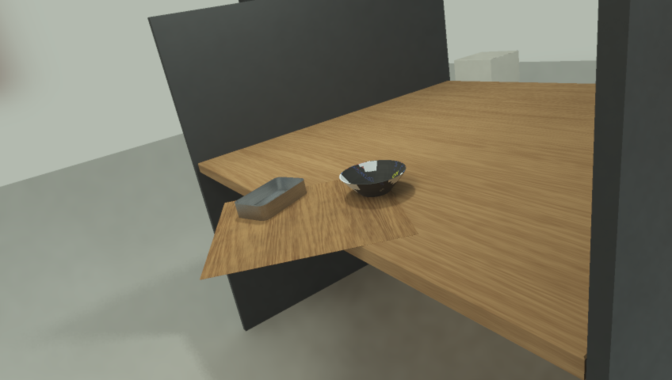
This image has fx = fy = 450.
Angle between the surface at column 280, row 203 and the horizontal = 90°
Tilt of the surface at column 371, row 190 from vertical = 41°
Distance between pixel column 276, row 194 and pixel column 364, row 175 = 195 millimeters
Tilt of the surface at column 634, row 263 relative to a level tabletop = 90°
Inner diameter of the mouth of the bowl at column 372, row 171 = 128 millimeters
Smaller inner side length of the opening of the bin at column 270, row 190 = 74 millimeters
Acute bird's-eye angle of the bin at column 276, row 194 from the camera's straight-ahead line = 37°
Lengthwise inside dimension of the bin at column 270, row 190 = 134 millimeters
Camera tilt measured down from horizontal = 21°
